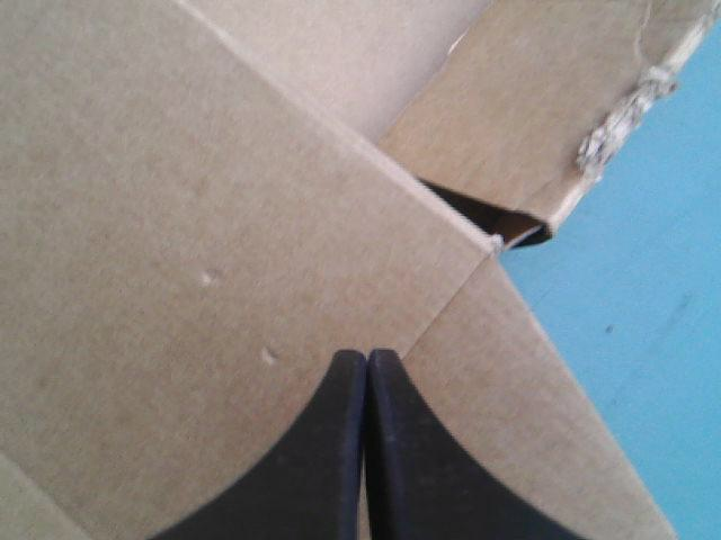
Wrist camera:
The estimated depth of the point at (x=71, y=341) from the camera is 166 mm.
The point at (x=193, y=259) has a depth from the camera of 165 mm.
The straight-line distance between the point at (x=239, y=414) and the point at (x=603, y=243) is 194 mm.
